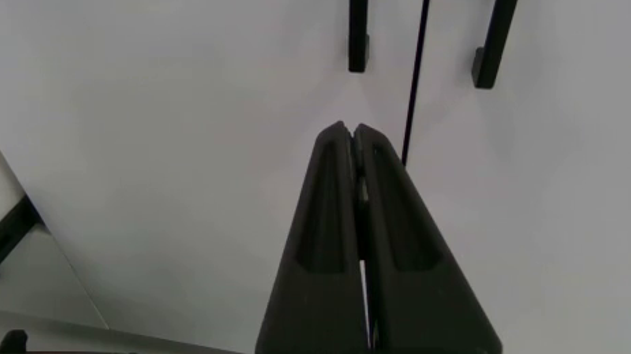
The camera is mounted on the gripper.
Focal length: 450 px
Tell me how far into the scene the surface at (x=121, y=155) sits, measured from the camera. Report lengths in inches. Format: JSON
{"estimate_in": 16.3}
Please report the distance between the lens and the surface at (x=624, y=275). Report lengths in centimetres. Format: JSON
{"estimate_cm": 41.0}
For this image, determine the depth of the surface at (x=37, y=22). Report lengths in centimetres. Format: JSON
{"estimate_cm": 32.7}
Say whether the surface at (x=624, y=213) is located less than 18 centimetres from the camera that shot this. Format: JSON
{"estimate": false}
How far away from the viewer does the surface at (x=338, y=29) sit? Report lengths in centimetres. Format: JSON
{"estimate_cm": 29.2}
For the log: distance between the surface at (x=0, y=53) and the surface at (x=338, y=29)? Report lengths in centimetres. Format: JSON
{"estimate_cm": 27.6}
